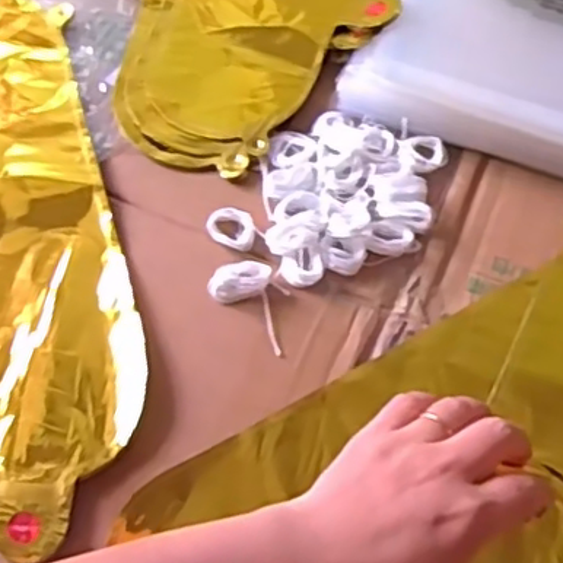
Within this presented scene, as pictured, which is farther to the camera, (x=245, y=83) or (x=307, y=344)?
(x=245, y=83)

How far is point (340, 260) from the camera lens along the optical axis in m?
0.507

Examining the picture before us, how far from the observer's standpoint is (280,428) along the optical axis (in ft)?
1.517

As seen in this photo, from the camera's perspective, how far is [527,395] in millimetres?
472

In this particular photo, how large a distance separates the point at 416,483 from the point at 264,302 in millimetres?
150

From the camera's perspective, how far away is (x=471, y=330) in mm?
492

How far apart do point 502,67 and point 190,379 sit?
292mm

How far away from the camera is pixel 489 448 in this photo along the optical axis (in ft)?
1.331

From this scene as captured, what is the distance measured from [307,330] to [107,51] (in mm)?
264

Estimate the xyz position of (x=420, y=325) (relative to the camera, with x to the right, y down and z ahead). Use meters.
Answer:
(0.080, 0.025, 0.496)

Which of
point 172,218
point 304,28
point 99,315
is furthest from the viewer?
point 304,28

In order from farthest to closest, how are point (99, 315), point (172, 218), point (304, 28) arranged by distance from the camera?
point (304, 28)
point (172, 218)
point (99, 315)

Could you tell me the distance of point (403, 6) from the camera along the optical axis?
588mm

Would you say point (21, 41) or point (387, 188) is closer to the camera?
point (387, 188)

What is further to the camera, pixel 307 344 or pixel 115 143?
pixel 115 143

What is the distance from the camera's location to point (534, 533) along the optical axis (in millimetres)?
440

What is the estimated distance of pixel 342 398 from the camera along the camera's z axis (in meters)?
0.471

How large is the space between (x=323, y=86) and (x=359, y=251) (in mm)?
133

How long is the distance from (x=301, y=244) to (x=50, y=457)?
0.186 metres

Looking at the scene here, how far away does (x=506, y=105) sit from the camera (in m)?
0.548

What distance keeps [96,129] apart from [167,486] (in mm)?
246

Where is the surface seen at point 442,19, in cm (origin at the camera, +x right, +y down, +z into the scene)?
(11.0, -18.0, 57.8)

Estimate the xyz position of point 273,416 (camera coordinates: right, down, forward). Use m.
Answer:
(-0.005, 0.072, 0.464)
